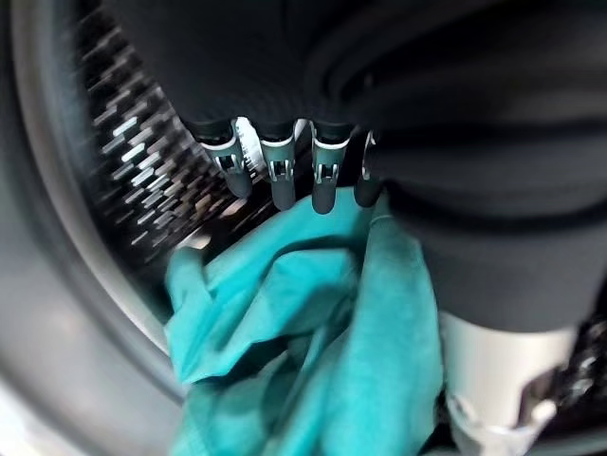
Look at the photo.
Comparing the spot at (489,313) and the spot at (383,288), the smaller distance from the camera belongs to the spot at (489,313).
Depth-wise, of the spot at (565,352) and the spot at (54,278), the nearer is the spot at (565,352).
From the look of it, the spot at (560,376) is 16cm from the camera.
The spot at (137,131) is at a depth of 13cm.
Going straight from the spot at (70,290) to the spot at (565,352) covers 20cm.
